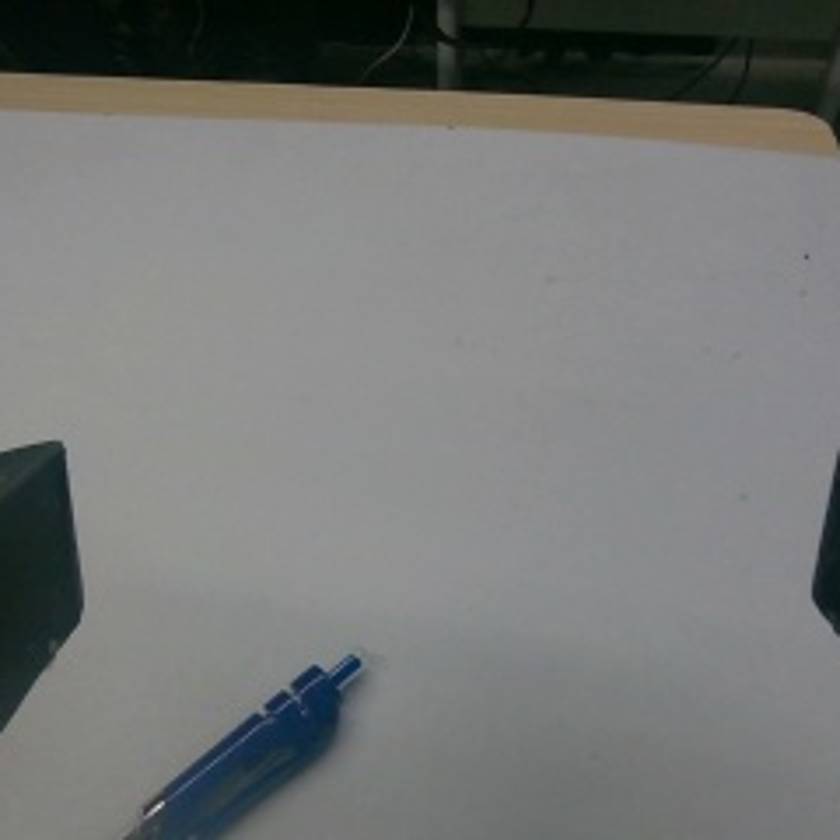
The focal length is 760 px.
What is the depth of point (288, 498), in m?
0.232
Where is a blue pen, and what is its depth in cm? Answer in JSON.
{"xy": [278, 740], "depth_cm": 17.3}
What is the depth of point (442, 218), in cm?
33.5
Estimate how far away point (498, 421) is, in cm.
24.9
